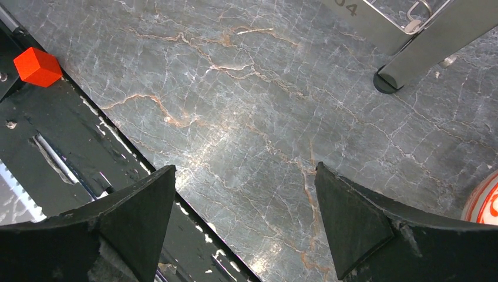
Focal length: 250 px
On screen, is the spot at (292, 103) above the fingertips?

Yes.

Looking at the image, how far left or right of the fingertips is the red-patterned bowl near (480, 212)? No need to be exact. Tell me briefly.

Roughly 0.13 metres right.

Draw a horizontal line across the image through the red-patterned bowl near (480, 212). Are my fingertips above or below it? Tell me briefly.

In the image, the fingertips are above the red-patterned bowl near (480, 212).

